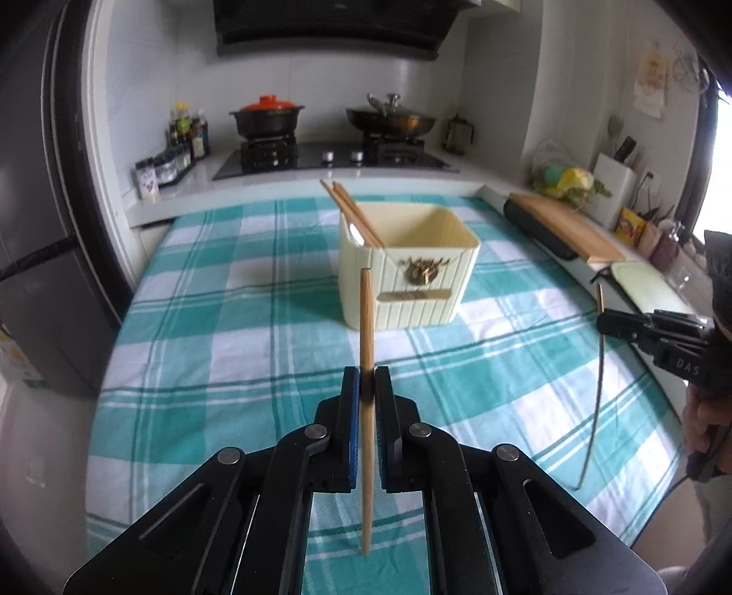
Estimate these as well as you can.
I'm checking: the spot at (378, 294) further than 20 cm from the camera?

Yes.

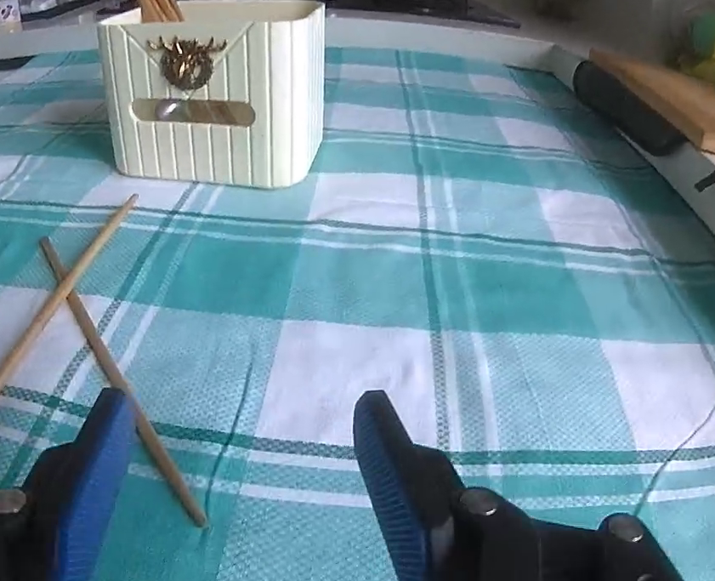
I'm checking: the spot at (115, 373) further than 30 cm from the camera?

No.

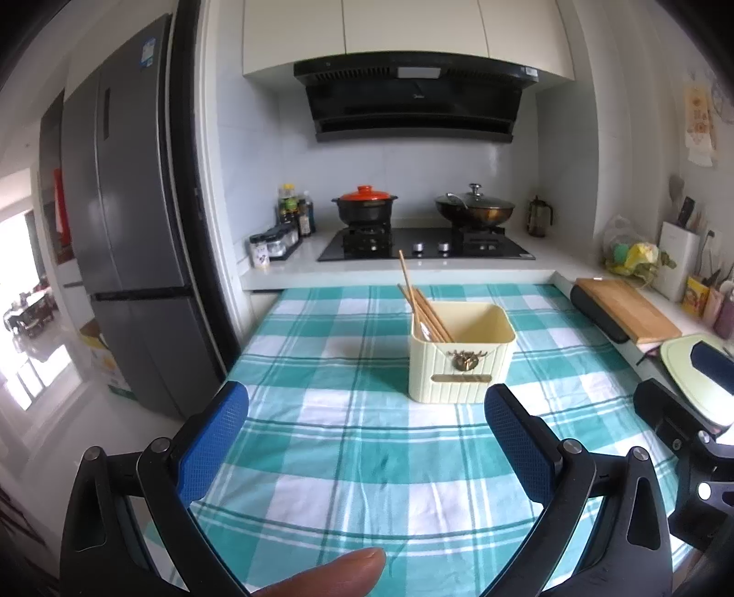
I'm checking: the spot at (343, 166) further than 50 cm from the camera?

Yes.

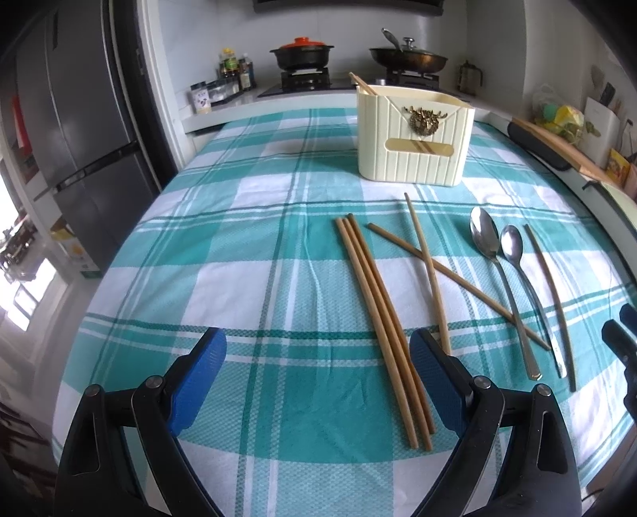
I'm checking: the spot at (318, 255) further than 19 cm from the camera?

Yes.

